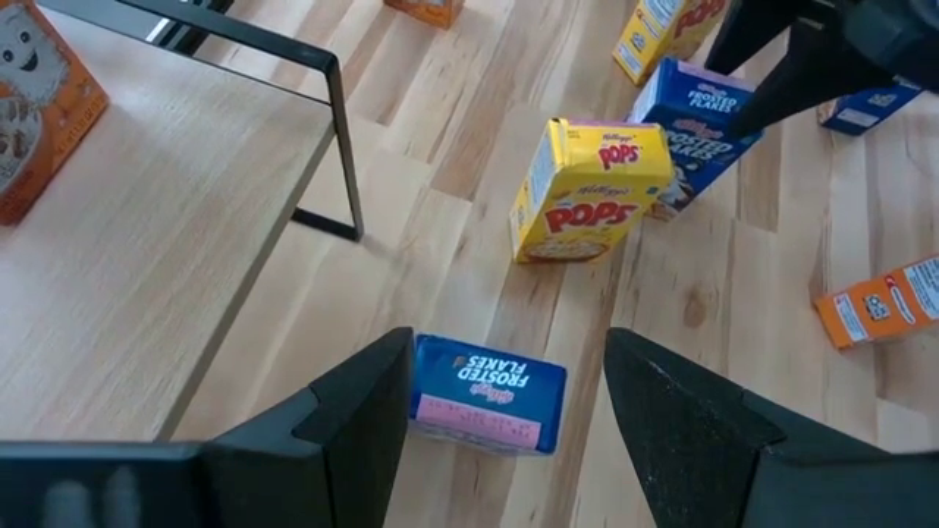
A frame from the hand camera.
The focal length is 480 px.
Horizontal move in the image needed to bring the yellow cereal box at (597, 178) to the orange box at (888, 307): right.
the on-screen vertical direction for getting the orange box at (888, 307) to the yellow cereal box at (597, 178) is up
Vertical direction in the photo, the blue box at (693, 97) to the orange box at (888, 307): down.
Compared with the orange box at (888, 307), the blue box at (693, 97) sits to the left in the photo.
